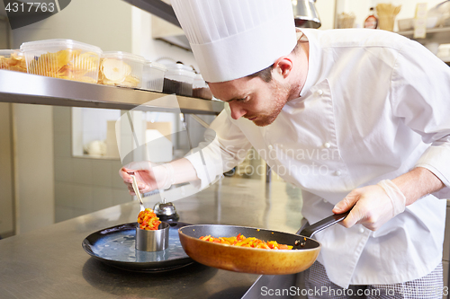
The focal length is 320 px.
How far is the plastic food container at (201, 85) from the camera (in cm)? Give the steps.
Edges: (200, 73), (200, 98)
Actual size ≈ 9.6 cm
Size in pixels = 98 − 73 = 25 px
Depth = focal length × actual size ÷ size in pixels = 320 × 9.6 ÷ 25 = 122.9 cm
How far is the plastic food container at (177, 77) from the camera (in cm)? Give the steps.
Edges: (180, 62), (180, 95)
Actual size ≈ 11.5 cm
Size in pixels = 95 − 62 = 33 px
Depth = focal length × actual size ÷ size in pixels = 320 × 11.5 ÷ 33 = 111.5 cm
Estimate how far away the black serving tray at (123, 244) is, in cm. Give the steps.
Edges: (83, 248), (181, 247)
Actual size ≈ 26.0 cm
Size in pixels = √((181 − 83)² + (248 − 247)²) = 98 px
Depth = focal length × actual size ÷ size in pixels = 320 × 26.0 ÷ 98 = 84.9 cm
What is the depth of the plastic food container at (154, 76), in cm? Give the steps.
Edges: (155, 62), (150, 91)
Actual size ≈ 9.0 cm
Size in pixels = √((155 − 150)² + (91 − 62)²) = 29 px
Depth = focal length × actual size ÷ size in pixels = 320 × 9.0 ÷ 29 = 99.3 cm
